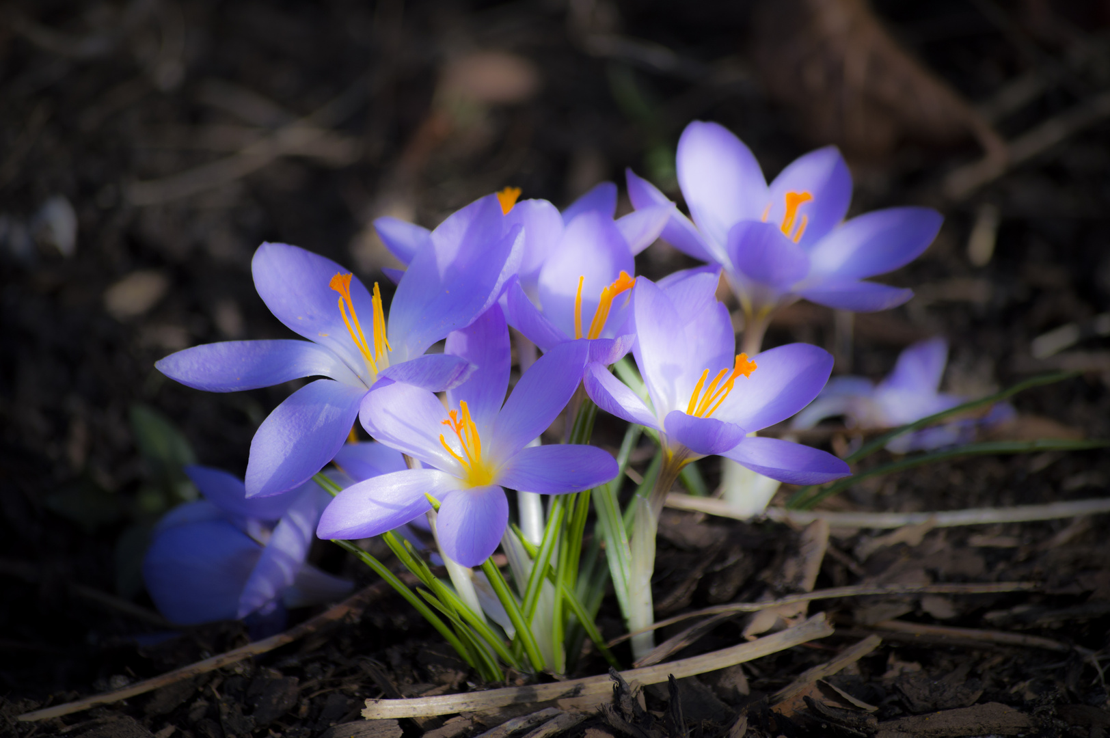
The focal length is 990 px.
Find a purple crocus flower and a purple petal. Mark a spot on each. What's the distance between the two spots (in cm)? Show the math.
Purple crocus flower: at (348, 342), depth ≈ 18.2 cm
Purple petal: at (252, 364), depth ≈ 17.1 cm
Offset in the image plane ≈ 1.5 cm
Depth offset = 18.2 - 17.1 = 1.1 cm
Straight-line distance = √(offset in the image plane² + depth offset²) = √(1.5² + 1.1²) = 1.9 cm
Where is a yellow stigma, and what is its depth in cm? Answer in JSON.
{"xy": [355, 326], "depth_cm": 18.2}
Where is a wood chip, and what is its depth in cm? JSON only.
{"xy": [599, 682], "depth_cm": 18.8}
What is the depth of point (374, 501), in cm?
16.2
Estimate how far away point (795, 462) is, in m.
0.17
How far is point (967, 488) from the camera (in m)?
0.27
